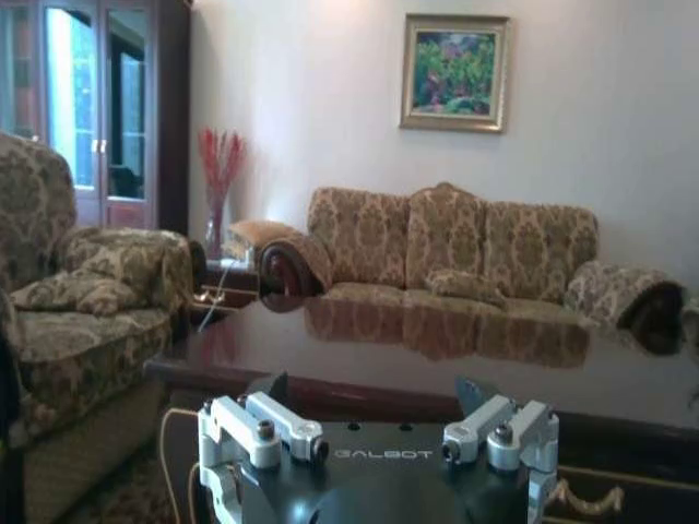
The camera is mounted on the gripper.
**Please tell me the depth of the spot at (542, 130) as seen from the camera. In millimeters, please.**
2724 mm.

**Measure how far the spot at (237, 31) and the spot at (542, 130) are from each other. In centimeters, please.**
251.4 cm.

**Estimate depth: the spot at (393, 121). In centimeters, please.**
285.1 cm.

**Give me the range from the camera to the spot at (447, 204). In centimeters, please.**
257.1 cm.

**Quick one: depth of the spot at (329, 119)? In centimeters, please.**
290.5 cm.

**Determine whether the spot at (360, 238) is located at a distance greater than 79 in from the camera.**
Yes.

